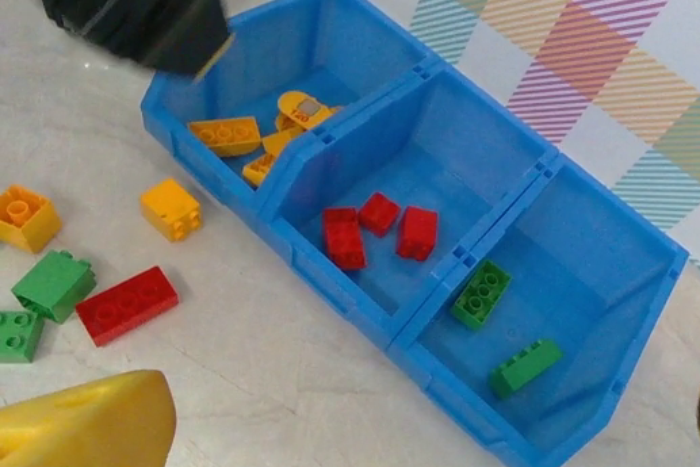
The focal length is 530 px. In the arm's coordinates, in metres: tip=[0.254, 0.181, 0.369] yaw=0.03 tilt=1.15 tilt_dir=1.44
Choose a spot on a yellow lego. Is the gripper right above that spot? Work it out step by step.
Yellow lego: at (169, 207)
Where the gripper would land: below the picture
Error right in the picture: about -0.122 m
Error up in the picture: about 0.242 m
Picture right, in the arm's axes = (cos(yaw), sin(yaw)) = (cos(0.03), sin(0.03)) = (1.000, 0.030)
Picture up, in the arm's axes = (-sin(yaw), cos(yaw)) = (-0.030, 1.000)
Move = error right * picture right + error up * picture up = -0.122 * (1.000, 0.030) + 0.242 * (-0.030, 1.000) = (-0.129, 0.238) m
New position = tip + move = (0.254, 0.181) + (-0.129, 0.238) = (0.125, 0.419) m
Length of the move = sqrt((-0.129)^2 + 0.238^2) = 0.271 m
Lined up (within 0.02 m)? 0.271 >= 0.02, so no
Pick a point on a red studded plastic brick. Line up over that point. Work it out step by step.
Red studded plastic brick: at (142, 297)
Where the gripper would land: below the picture
Error right in the picture: about -0.121 m
Error up in the picture: about 0.164 m
Picture right, in the arm's axes = (cos(yaw), sin(yaw)) = (cos(0.03), sin(0.03)) = (1.000, 0.030)
Picture up, in the arm's axes = (-sin(yaw), cos(yaw)) = (-0.030, 1.000)
Move = error right * picture right + error up * picture up = -0.121 * (1.000, 0.030) + 0.164 * (-0.030, 1.000) = (-0.126, 0.160) m
New position = tip + move = (0.254, 0.181) + (-0.126, 0.160) = (0.128, 0.341) m
Length of the move = sqrt((-0.126)^2 + 0.160^2) = 0.204 m
Lined up to begin with (within 0.02 m)? 0.204 >= 0.02, so no
